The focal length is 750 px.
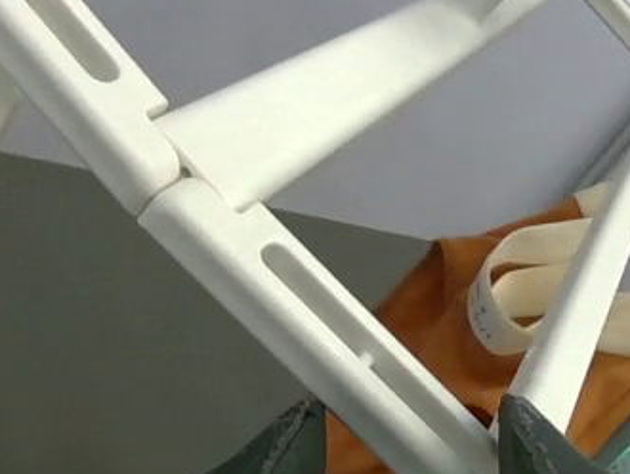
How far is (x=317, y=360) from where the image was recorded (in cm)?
14.6

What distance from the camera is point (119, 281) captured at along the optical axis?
0.807m

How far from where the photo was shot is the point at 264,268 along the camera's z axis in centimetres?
14.8

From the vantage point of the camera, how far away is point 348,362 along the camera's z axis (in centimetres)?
14.6

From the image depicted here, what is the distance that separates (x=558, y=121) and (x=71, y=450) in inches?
31.78

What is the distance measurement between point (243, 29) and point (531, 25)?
372mm

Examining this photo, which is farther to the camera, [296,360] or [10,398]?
[10,398]

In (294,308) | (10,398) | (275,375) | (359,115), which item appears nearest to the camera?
(294,308)

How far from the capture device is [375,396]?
0.476 ft

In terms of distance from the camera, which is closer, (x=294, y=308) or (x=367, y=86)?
(x=294, y=308)

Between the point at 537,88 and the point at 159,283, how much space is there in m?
0.585

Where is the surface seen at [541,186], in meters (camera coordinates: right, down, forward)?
(0.364, -0.082, 1.182)

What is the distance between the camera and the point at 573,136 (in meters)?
1.124

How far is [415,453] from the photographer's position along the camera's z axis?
14.5 centimetres

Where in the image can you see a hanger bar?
(262, 268)

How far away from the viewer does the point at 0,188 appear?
83.3 cm

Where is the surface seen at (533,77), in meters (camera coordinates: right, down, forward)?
(0.302, -0.220, 1.027)
